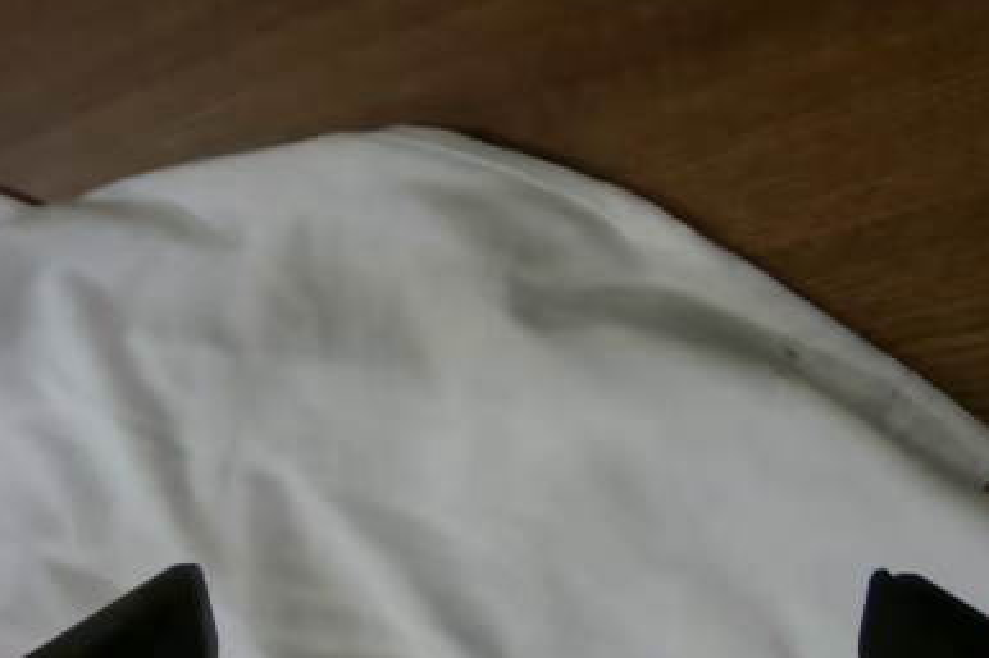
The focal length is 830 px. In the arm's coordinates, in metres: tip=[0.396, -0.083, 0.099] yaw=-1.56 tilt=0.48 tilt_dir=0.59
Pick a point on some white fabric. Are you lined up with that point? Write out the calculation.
White fabric: pixel (354, 367)
Going straight down, the gripper lands at: (684, 436)
Gap right in the picture ≈ -0.090 m
Gap up in the picture ≈ 0.013 m
Picture right, in the arm's axes = (cos(yaw), sin(yaw)) = (cos(-1.56), sin(-1.56)) = (0.011, -1.000)
Picture up, in the arm's axes = (-sin(yaw), cos(yaw)) = (1.000, 0.011)
Move = gap right × picture right + gap up × picture up = -0.090 × (0.011, -1.000) + 0.013 × (1.000, 0.011) = (0.012, 0.090) m
Goal = tip + move = (0.396, -0.083) + (0.012, 0.090) = (0.408, 0.007) m
Distance to move = √(0.012² + 0.090²) = 0.091 m
Lined up (within 0.02 m)? 0.091 ≥ 0.02, so no
